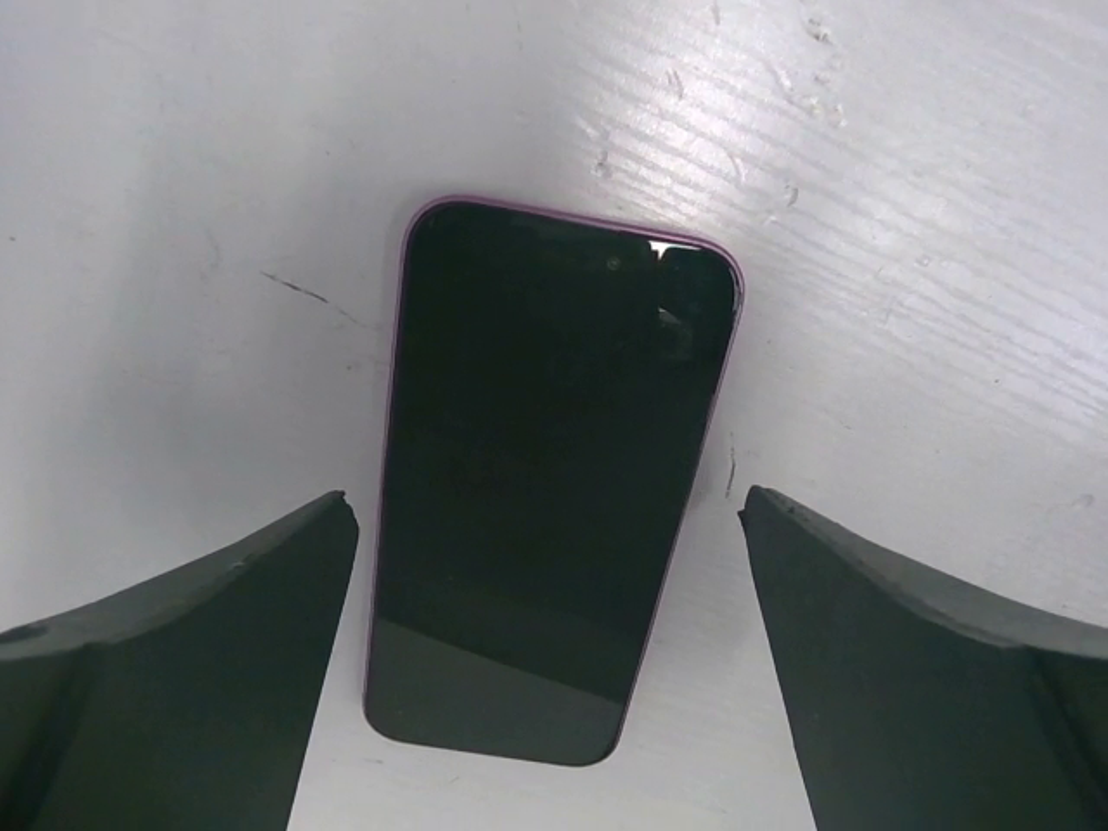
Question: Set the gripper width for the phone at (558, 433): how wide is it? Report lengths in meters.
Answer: Side to side, the width of the phone at (558, 433) is about 0.073 m.

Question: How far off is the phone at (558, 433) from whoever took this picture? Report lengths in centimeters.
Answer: The range from the camera to the phone at (558, 433) is 15.6 cm.

